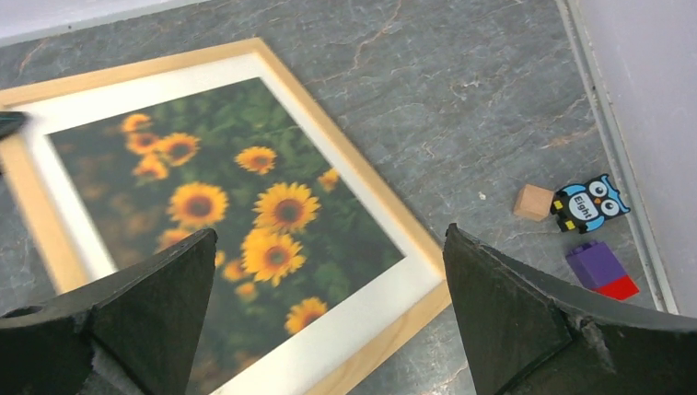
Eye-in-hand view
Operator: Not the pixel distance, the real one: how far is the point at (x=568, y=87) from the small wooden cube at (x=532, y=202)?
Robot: ~17.0 cm
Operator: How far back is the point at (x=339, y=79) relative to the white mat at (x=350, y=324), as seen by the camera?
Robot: 13.4 cm.
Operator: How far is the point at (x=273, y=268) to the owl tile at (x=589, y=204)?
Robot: They're about 35.0 cm apart.
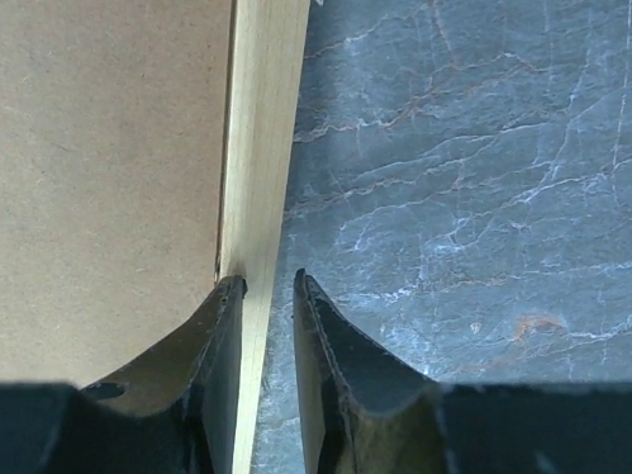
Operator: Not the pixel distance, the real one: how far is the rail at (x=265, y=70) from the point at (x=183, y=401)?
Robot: ~8.3 cm
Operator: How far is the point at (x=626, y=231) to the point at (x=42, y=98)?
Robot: They're about 17.6 cm apart.
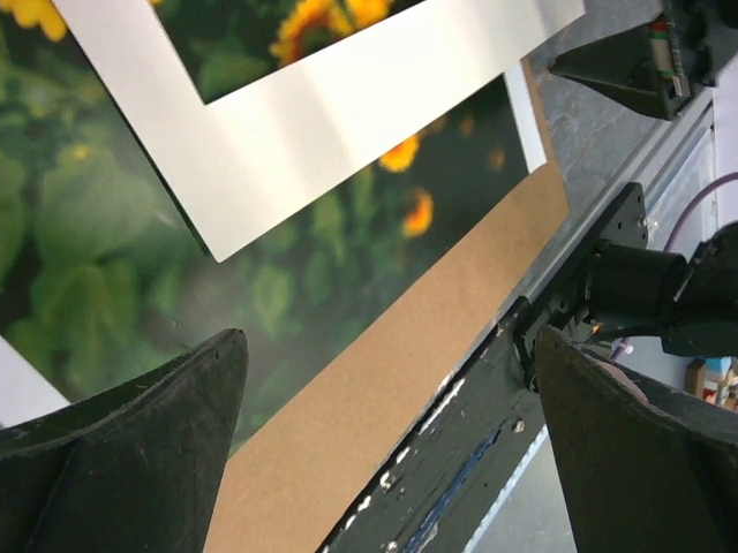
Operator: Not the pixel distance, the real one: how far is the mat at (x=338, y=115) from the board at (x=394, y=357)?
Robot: ~12.6 cm
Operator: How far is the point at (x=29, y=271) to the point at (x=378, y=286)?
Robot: They're about 14.3 cm apart.
